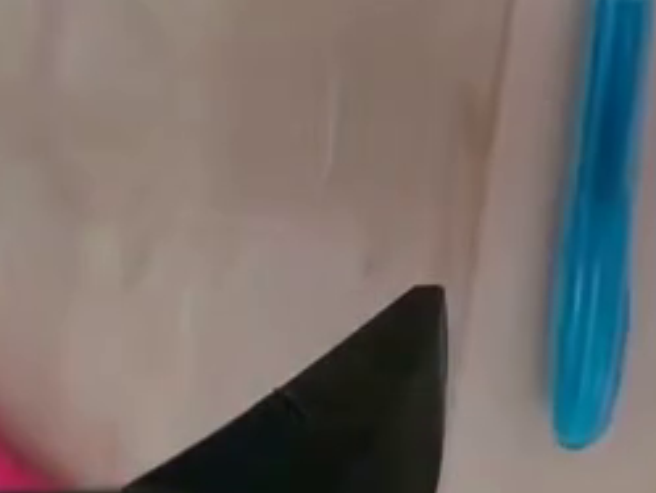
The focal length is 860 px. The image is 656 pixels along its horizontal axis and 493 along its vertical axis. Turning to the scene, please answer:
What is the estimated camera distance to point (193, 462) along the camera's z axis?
68 mm

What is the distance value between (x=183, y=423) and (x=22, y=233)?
41mm

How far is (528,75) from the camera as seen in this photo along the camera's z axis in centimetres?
13.5

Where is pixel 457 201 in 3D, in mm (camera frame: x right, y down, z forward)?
(22, -7, 142)

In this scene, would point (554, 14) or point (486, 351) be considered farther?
point (486, 351)

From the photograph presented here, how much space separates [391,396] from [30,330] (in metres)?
0.088

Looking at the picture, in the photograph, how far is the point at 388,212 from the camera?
0.468ft

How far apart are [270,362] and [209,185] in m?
0.032

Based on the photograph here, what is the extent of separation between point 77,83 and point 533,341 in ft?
0.282

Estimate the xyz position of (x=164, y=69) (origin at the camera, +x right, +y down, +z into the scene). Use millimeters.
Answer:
(-24, -27, 134)

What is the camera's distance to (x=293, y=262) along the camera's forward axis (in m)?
0.145

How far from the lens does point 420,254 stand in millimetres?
145

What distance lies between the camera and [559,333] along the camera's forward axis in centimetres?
14.8

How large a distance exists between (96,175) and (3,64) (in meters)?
0.020

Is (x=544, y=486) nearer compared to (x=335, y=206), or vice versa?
(x=335, y=206)

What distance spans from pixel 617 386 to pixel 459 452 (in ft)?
0.104

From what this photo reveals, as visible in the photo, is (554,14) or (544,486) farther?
(544,486)

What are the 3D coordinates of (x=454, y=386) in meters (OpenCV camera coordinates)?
(0.023, 0.025, 0.155)

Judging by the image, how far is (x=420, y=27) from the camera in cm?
13.2

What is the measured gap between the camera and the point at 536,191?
0.466 feet

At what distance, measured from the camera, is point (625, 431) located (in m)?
0.160
